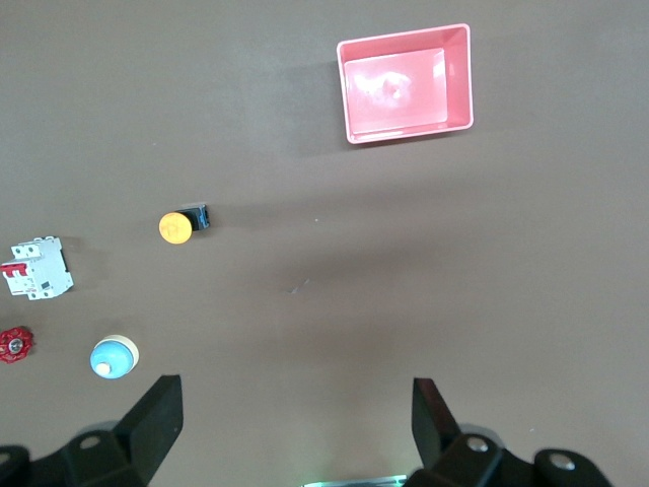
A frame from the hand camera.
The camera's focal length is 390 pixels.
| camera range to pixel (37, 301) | 22.9 inches |
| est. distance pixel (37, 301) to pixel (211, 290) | 10.5 inches |
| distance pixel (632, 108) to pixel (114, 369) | 31.5 inches |
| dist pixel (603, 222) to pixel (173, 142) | 23.8 inches |
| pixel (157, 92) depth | 19.8 inches |
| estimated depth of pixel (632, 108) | 19.9 inches |
